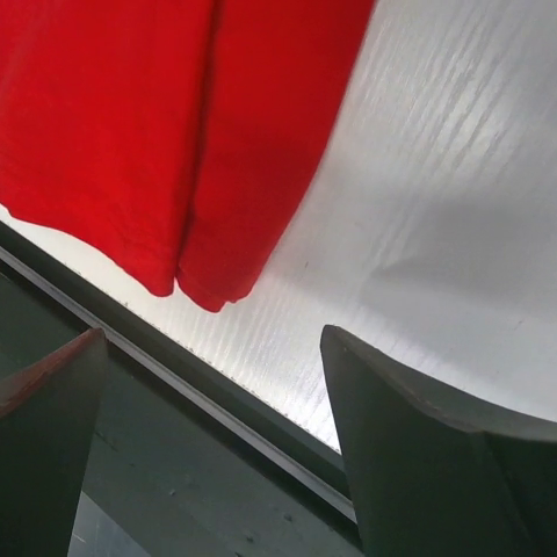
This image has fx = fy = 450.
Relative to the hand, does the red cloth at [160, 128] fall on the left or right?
Left.
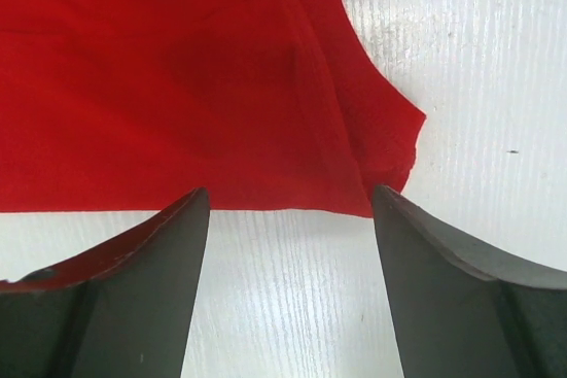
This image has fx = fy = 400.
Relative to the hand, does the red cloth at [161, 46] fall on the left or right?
Left.
